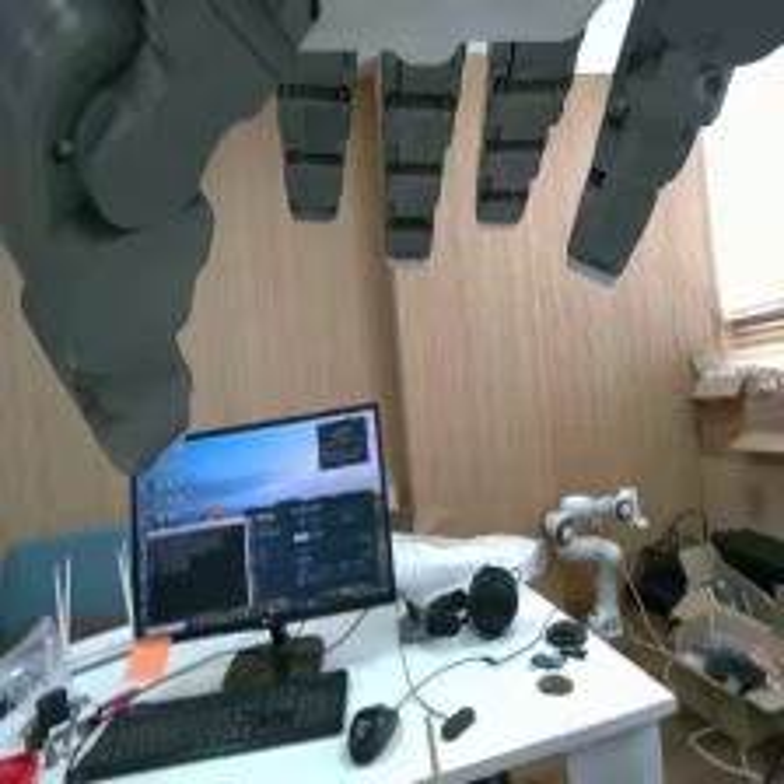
Input: How far into the scene is the headset seen at column 488, row 607, counting from the camera (cm)?
Output: 100.1 centimetres
Input: What's the biggest dimension of the monitor seen at column 267, row 523 (cm)?
Output: 52.8 centimetres
Input: hey which is further back, the monitor seen at column 267, row 523 or the mouse seen at column 372, row 729
Output: The monitor
